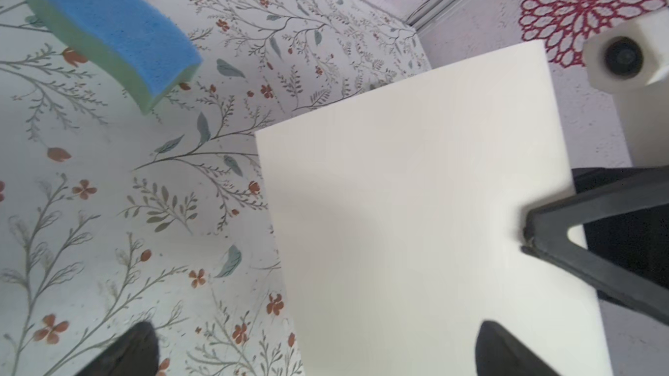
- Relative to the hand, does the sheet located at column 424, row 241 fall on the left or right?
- Right.
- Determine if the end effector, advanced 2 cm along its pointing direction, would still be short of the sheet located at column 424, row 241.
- Yes.
